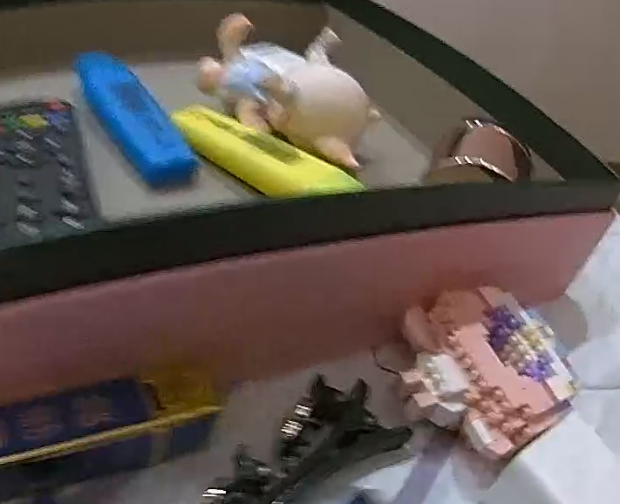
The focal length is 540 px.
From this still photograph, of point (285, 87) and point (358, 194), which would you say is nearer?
point (358, 194)

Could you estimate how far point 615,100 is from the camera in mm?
2215

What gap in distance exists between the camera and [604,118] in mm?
2264

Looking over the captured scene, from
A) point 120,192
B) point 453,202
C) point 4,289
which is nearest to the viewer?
point 4,289

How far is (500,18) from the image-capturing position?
1593 millimetres

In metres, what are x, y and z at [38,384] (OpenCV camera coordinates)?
(-0.057, 0.027, 0.101)

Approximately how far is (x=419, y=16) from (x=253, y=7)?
1.311m

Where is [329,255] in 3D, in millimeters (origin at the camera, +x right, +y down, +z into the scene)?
(4, 1, 123)

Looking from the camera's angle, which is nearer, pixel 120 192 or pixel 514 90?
pixel 120 192

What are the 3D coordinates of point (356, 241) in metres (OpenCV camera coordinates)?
(0.011, -0.003, 0.126)

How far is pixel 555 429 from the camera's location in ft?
0.435

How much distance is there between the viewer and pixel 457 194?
0.449ft

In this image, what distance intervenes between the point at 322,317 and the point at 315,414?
25 millimetres

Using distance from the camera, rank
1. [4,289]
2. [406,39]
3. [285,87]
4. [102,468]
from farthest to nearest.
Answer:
[406,39], [285,87], [102,468], [4,289]

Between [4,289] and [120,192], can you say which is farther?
[120,192]

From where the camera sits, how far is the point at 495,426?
13.3 centimetres

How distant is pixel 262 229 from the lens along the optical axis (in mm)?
110

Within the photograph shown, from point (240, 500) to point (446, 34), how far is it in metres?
1.675

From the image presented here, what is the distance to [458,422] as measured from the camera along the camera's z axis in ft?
0.459

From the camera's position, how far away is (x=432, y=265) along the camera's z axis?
148 millimetres

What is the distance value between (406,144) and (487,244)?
5.24 inches

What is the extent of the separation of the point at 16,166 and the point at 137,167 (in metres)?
0.046

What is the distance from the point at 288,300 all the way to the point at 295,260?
0.043 ft
